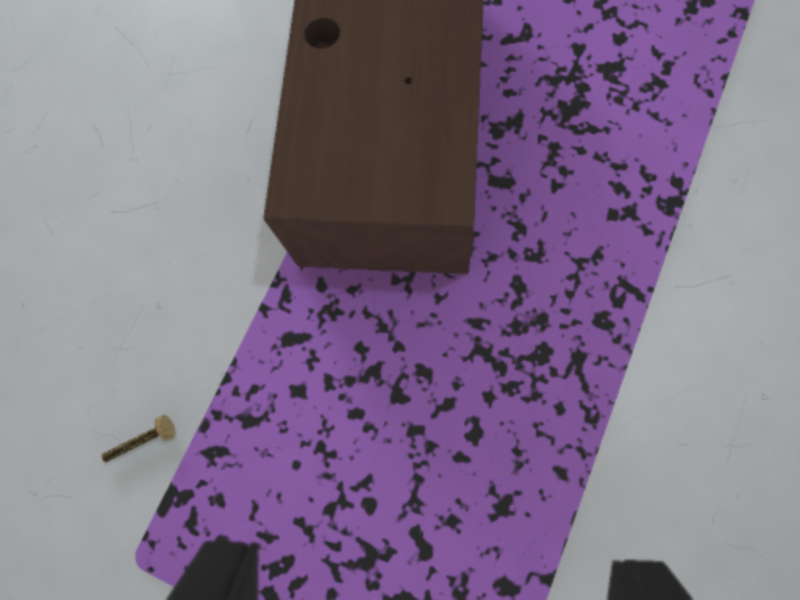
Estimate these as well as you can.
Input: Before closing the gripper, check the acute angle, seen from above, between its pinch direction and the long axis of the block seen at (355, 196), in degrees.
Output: About 88 deg.
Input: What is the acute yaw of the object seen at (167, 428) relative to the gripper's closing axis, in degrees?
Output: About 29 deg.
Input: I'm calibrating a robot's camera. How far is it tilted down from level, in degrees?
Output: About 74 deg.
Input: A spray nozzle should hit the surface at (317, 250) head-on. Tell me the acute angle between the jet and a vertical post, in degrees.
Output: About 90 deg.
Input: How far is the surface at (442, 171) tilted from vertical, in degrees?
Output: About 90 deg.
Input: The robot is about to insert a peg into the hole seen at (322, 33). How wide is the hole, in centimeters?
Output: About 2.0 centimetres.
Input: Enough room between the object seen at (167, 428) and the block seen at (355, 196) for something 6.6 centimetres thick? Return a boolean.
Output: True
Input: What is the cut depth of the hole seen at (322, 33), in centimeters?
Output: About 1.8 centimetres.
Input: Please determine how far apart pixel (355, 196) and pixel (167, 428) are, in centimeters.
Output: About 17.3 centimetres.
